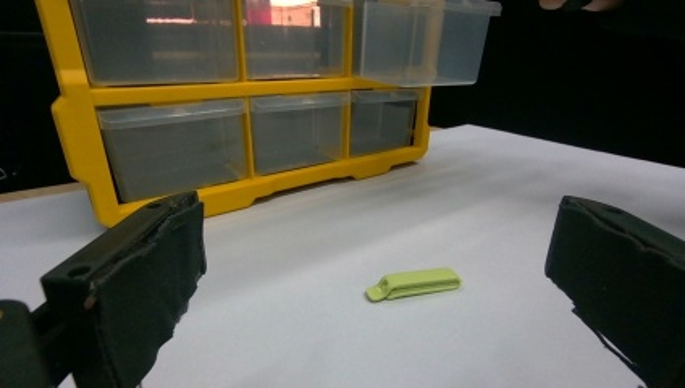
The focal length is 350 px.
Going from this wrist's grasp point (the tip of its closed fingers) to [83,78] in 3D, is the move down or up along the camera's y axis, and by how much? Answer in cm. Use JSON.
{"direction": "up", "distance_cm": 8.8}

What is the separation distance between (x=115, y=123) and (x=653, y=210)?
52.1 cm

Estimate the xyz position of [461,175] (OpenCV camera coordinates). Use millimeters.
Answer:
(157, -23, 456)

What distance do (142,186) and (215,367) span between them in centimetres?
19.0

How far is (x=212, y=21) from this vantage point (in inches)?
11.37

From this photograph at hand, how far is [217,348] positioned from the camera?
18.7 cm

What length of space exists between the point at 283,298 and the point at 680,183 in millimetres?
539

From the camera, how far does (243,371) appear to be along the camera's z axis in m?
0.17

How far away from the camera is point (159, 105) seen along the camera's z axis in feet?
0.93

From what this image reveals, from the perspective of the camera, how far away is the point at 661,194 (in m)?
0.41

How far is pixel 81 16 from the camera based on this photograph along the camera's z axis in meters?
0.24

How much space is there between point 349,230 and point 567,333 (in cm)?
17.4

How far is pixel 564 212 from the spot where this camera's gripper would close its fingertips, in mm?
52

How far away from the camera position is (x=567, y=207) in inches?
3.33

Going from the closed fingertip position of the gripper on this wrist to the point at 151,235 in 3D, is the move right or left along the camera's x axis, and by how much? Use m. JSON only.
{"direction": "left", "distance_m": 0.052}

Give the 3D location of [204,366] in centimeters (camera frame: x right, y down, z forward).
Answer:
(-7.0, 8.8, 17.7)

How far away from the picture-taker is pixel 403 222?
1.081 ft

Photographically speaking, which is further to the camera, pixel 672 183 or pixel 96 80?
pixel 672 183

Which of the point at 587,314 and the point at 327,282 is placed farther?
the point at 327,282

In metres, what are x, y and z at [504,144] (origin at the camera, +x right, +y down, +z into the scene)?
(0.287, -0.085, 0.610)

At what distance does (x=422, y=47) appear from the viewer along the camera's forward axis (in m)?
0.33

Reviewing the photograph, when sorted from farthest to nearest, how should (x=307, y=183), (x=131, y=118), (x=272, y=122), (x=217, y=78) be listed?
(x=307, y=183) → (x=272, y=122) → (x=217, y=78) → (x=131, y=118)

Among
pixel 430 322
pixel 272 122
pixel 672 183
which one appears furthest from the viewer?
pixel 672 183

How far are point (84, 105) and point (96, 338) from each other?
0.831 feet

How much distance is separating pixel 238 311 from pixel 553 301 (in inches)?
8.06

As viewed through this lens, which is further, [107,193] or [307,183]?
[307,183]

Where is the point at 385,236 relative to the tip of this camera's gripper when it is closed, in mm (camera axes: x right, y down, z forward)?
(28, 31, 190)
